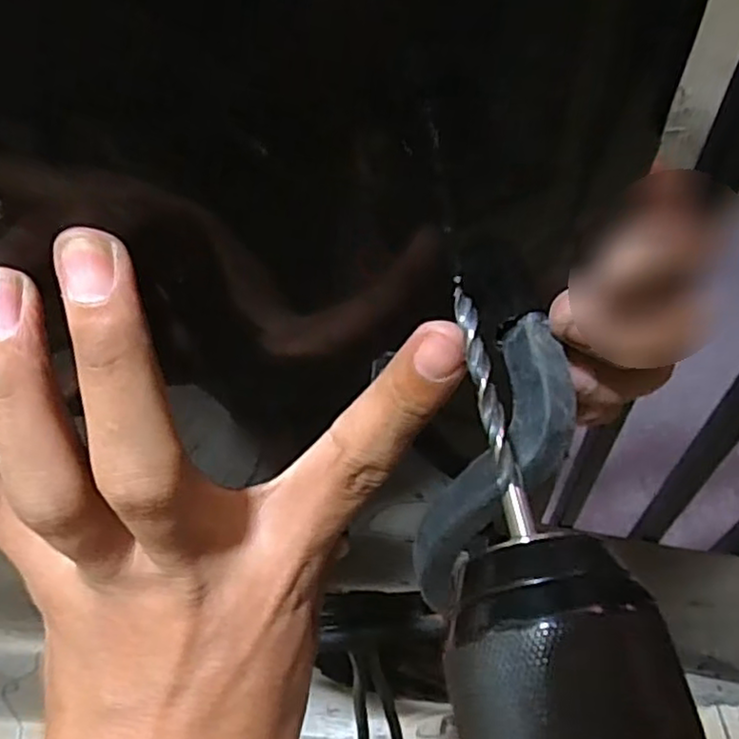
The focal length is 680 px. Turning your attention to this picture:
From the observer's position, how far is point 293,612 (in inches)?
7.66

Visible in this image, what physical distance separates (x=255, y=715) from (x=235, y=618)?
0.03 metres

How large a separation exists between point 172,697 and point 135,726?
1.2cm

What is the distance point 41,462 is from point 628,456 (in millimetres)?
1431

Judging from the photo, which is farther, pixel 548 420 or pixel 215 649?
pixel 215 649

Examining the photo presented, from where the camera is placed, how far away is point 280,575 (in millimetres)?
189

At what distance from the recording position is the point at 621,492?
143.3cm

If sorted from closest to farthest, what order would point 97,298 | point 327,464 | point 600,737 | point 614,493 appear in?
1. point 600,737
2. point 97,298
3. point 327,464
4. point 614,493

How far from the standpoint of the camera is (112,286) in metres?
0.14

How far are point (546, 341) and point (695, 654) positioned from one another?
1.16m

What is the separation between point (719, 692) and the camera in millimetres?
1153

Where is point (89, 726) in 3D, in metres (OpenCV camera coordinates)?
(-0.076, 0.097, 0.183)

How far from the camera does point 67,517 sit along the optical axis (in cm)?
15.8

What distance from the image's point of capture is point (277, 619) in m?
0.19

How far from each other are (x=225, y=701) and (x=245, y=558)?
3.9 centimetres

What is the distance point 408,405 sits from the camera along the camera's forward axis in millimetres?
166

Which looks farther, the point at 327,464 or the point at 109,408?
the point at 327,464

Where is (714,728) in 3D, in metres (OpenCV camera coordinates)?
(0.580, 0.602, 1.135)

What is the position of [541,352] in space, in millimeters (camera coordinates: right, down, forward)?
(43, -4, 168)

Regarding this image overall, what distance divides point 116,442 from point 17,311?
0.04m

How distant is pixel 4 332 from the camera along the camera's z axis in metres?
0.15

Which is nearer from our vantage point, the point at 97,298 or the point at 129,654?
the point at 97,298

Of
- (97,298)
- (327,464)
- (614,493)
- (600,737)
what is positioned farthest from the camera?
(614,493)
